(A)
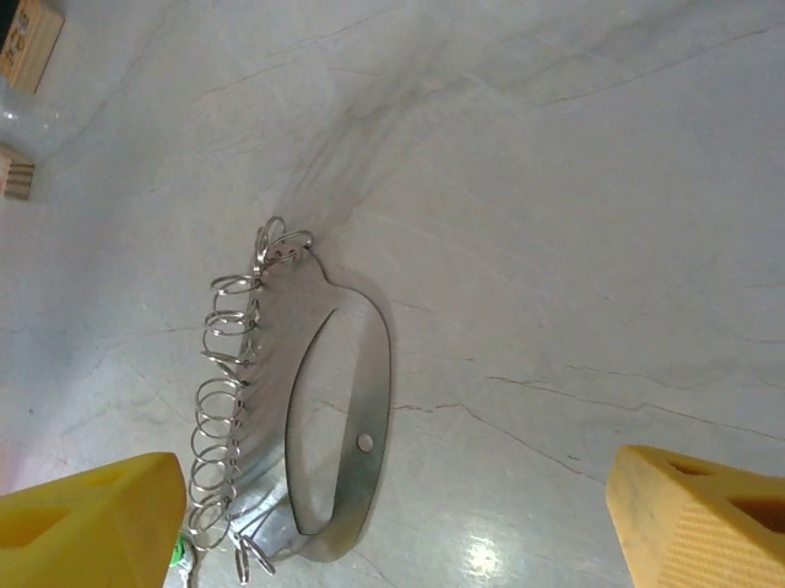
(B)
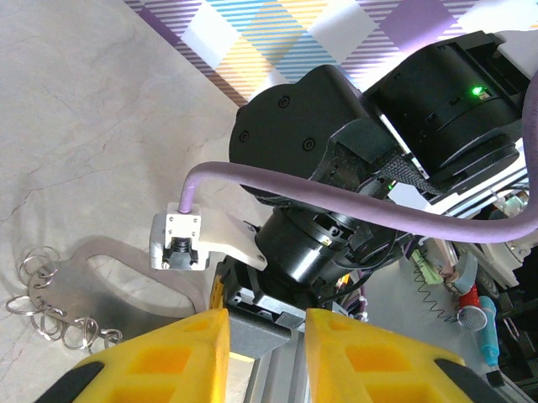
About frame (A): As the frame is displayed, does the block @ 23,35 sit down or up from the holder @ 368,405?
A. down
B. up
B.
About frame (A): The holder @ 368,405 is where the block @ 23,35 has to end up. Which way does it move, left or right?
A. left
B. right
B.
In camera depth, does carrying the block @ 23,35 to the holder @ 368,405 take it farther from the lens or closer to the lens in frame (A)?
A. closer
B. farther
A.
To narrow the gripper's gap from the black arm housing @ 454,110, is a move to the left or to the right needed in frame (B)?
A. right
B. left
A.
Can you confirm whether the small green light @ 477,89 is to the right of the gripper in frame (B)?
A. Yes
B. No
A.
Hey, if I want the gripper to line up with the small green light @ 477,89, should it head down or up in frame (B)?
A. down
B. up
B.
